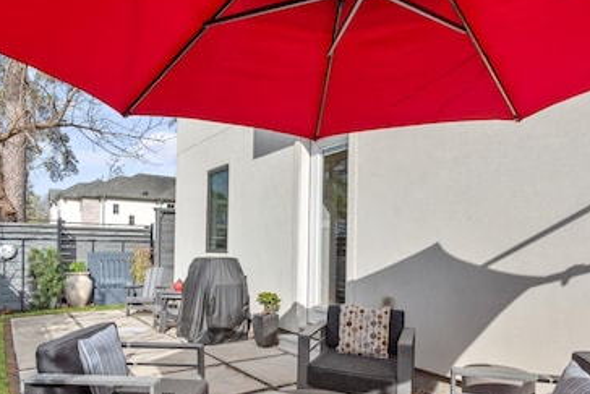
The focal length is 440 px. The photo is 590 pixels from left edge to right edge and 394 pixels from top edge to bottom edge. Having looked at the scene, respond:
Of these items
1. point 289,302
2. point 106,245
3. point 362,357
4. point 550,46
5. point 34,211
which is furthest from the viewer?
point 34,211

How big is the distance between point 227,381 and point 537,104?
391cm

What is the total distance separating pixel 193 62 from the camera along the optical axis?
230 centimetres

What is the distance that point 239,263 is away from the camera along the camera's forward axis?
7030 mm

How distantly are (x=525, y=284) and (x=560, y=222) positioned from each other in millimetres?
581

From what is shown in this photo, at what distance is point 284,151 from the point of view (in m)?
6.84

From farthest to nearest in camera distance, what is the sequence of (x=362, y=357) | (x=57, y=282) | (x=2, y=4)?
(x=57, y=282), (x=362, y=357), (x=2, y=4)

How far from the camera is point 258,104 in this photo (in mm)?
2646

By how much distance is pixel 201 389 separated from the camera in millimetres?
3036

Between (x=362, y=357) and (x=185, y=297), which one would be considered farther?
(x=185, y=297)

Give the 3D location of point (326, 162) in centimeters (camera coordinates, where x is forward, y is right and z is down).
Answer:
(644, 45, -46)

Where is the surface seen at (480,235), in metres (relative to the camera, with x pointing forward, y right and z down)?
(4.14, 1.74, 0.39)

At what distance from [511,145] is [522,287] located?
49.7 inches

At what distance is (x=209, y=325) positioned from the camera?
6.21 m

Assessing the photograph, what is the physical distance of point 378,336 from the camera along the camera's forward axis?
404cm

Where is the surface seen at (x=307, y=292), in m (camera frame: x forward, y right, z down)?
(6.28, 0.17, 1.43)

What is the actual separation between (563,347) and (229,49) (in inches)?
134

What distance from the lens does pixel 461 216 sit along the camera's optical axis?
170 inches

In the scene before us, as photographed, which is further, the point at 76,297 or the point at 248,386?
the point at 76,297

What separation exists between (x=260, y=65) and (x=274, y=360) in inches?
166

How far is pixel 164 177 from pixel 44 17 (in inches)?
1327

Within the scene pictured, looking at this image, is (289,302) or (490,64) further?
(289,302)

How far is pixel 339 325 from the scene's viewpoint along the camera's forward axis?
4244 mm
